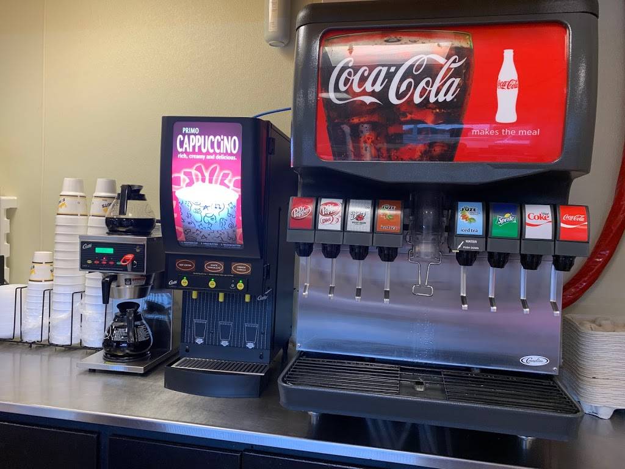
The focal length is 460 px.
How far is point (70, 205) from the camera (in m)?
1.683
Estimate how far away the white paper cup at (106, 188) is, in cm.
163.5
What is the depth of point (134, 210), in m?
1.467
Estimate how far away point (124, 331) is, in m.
1.488
